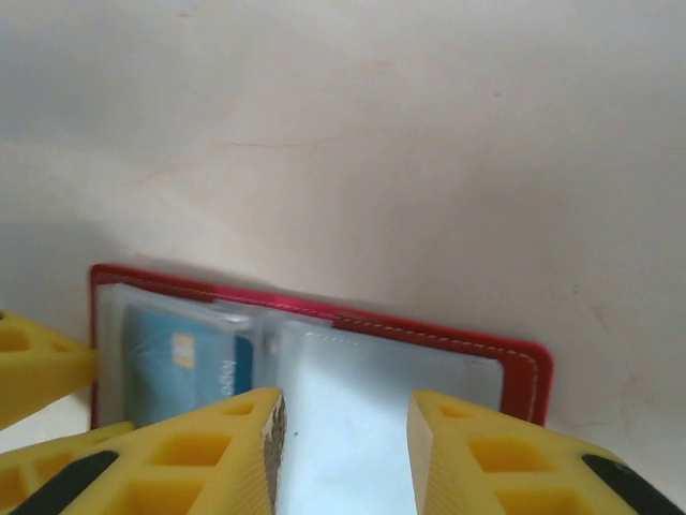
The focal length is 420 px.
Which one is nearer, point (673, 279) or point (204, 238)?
point (673, 279)

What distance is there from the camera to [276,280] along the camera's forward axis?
135mm

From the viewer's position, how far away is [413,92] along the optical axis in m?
0.11

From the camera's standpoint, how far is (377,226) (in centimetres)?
12.0

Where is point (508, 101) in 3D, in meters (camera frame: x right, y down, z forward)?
(0.042, -0.039, 0.105)

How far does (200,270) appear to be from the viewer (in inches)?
5.70

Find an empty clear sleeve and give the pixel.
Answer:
(374, 376)

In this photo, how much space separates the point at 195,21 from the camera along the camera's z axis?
0.14 metres

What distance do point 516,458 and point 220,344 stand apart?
8.8 cm

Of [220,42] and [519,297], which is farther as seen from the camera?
[220,42]

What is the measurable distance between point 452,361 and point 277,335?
0.06 meters

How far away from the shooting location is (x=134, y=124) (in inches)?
5.84

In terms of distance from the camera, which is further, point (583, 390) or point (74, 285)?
point (74, 285)

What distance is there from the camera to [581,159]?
0.10 metres

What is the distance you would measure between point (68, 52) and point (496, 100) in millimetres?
155

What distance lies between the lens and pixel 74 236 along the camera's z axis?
0.543ft

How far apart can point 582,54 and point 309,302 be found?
0.10 meters

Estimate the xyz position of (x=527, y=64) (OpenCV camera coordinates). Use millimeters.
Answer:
(46, -47, 102)
